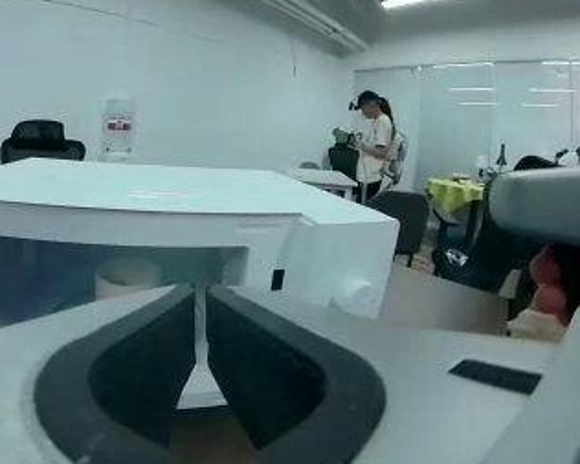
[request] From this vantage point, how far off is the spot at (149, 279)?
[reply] around 0.30 metres
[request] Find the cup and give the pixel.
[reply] (131, 277)
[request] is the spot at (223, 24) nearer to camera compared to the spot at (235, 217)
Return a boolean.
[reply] false
